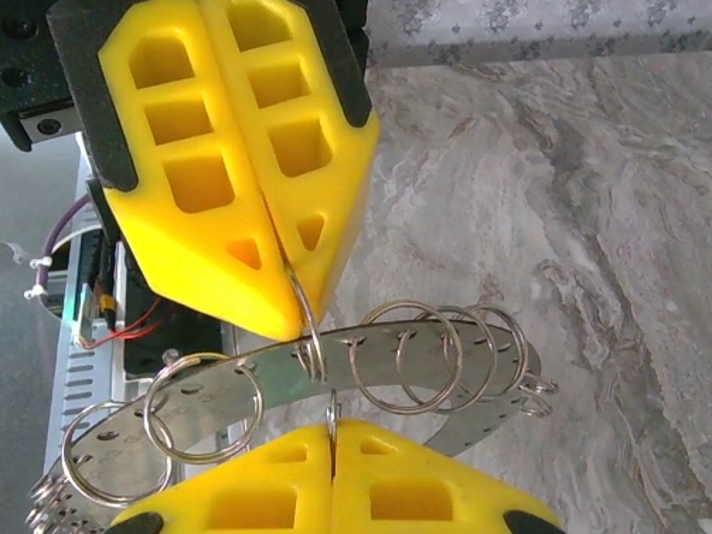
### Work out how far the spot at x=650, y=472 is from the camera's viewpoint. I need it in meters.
I'd estimate 0.394 meters.

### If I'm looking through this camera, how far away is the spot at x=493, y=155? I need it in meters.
0.573 meters.

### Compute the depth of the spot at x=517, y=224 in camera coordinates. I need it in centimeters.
Maybe 51.9 centimeters.

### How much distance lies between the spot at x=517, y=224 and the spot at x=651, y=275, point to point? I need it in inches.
Around 4.8 inches, point to point.

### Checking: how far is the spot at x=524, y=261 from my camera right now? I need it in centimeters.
Around 49.3 centimeters.

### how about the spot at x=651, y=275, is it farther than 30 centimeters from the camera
Yes.

